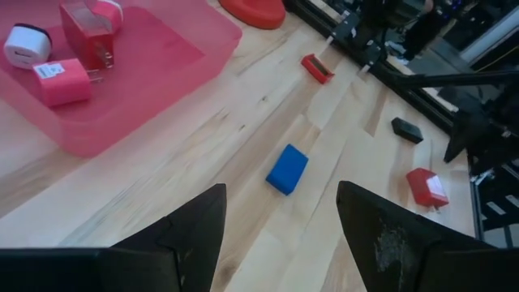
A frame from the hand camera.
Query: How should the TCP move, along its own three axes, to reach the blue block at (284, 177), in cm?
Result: The fingertips will meet the blue block at (284, 177) after a gripper-frame move of 1.7 cm to the right, 8.7 cm down and 19.4 cm forward.
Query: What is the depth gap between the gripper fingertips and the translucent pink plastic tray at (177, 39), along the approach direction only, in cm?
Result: 33.7 cm ahead.
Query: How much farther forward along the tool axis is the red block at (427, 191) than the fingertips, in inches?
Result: 10.9 in in the pointing direction.
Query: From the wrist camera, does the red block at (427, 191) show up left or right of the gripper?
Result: From what I can see, right.
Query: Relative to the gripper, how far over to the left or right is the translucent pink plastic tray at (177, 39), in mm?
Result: For the translucent pink plastic tray at (177, 39): 141 mm to the left.
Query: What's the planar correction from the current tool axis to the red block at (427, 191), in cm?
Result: The in-plane displacement from the gripper axis to the red block at (427, 191) amounts to 25.8 cm to the right and 15.3 cm down.
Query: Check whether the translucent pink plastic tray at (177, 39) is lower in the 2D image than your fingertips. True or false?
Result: False.
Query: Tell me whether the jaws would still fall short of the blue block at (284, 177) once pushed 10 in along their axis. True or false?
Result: false
